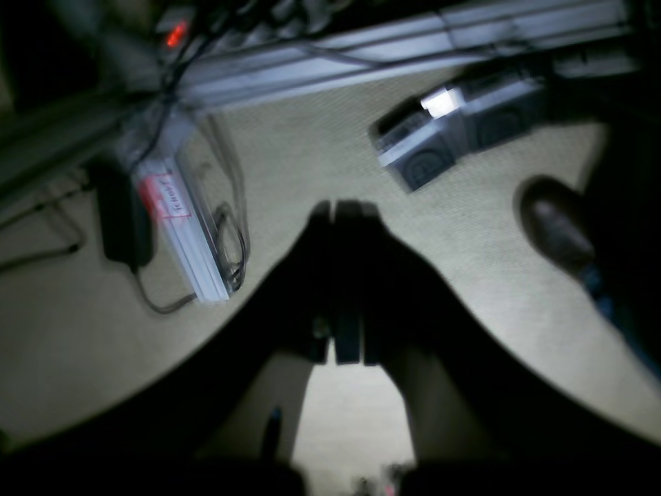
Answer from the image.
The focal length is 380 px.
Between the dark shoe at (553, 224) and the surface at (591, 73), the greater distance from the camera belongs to the dark shoe at (553, 224).
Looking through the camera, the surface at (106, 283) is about 73.5 centimeters away.
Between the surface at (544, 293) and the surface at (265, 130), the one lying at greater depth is the surface at (544, 293).
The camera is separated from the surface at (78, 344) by 82.8 centimeters.
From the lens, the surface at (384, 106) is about 51.9 centimeters away.
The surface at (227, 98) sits 47.6 centimeters from the camera.
